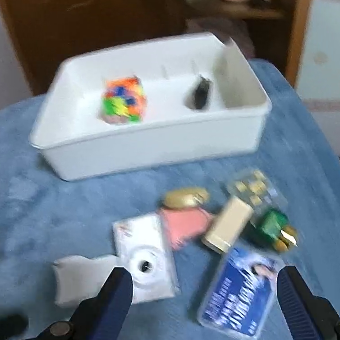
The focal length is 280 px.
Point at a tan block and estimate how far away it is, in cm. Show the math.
Pixel: (229, 228)
Edges: (212, 249), (243, 201)
Span in the image = sqrt((243 - 212)^2 + (249 - 201)^2) = 57 px
Physical span: about 5.8 cm
Depth = focal length * physical span / span in the image = 280 * 5.8 / 57 = 28.5 cm
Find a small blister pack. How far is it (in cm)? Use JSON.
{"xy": [254, 188], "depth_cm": 31.3}
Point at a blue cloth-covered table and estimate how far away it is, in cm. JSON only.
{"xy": [22, 224], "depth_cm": 32.1}
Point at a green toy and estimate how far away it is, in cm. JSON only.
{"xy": [272, 226], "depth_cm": 27.6}
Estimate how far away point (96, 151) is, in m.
0.320
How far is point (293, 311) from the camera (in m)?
0.093
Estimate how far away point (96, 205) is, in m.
0.337
